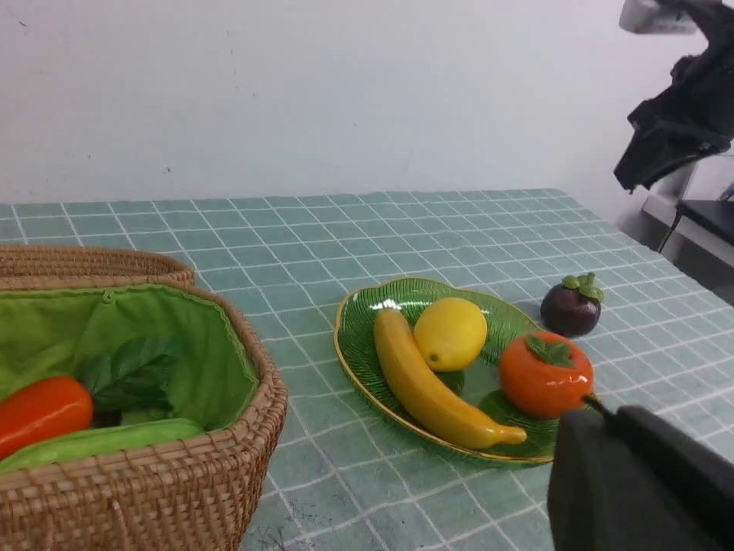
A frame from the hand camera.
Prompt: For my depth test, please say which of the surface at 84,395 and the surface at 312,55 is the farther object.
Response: the surface at 312,55

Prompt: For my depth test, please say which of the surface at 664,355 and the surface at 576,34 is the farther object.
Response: the surface at 576,34

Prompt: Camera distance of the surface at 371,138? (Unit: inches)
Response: about 37.5 inches

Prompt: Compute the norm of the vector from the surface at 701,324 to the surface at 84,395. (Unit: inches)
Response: about 32.5 inches

